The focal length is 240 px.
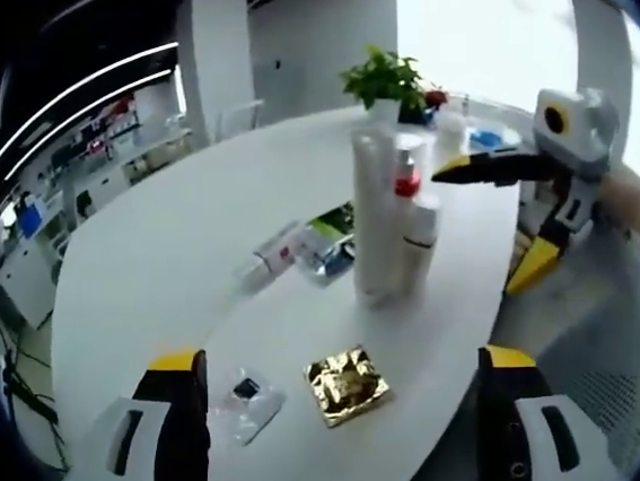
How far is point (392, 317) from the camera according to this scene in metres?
0.237

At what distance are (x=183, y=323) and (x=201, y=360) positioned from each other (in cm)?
20.5

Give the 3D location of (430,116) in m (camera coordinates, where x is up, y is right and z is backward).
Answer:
(0.559, 0.483, -0.885)

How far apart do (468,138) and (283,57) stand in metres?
2.669

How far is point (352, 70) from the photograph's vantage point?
82.9 centimetres

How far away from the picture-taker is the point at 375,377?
185 mm

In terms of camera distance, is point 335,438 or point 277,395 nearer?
point 335,438

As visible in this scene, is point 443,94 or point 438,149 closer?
point 438,149

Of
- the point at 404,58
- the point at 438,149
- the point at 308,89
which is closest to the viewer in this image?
the point at 438,149

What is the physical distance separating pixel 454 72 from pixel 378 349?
2272 millimetres

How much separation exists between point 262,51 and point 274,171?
300.0 cm

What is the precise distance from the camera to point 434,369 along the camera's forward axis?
0.183 meters

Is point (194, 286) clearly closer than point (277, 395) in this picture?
No

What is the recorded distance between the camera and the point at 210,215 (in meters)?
0.447

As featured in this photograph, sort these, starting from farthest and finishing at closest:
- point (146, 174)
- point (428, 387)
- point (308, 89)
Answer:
point (146, 174) > point (308, 89) > point (428, 387)

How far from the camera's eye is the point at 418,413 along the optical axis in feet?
0.502

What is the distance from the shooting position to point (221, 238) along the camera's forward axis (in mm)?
378

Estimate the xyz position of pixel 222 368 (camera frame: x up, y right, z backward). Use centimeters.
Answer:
(-12.9, -10.2, -20.6)

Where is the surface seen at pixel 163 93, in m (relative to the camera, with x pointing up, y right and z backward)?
(2.954, -3.178, -3.331)

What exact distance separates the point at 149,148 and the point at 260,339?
91.24 inches

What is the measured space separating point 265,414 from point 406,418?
0.405 ft

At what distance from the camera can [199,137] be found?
92.19 inches

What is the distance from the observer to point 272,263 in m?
0.298
